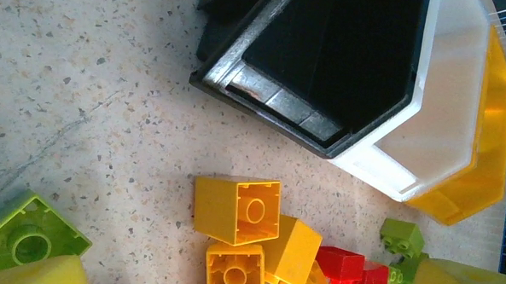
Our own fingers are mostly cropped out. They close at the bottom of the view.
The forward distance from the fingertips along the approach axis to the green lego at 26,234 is 3 cm.
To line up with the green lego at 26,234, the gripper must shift left.
